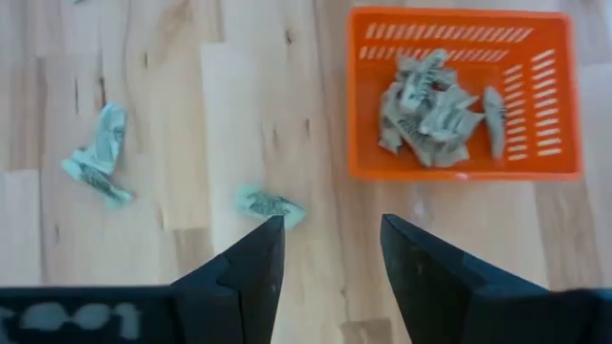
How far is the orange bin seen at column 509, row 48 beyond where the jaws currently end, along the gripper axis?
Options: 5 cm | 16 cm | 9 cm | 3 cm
16 cm
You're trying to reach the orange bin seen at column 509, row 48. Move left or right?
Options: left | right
right
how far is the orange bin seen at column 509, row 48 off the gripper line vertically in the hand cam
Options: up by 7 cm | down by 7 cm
up by 7 cm
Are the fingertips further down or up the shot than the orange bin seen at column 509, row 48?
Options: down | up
down
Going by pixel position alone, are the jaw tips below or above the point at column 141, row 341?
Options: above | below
above
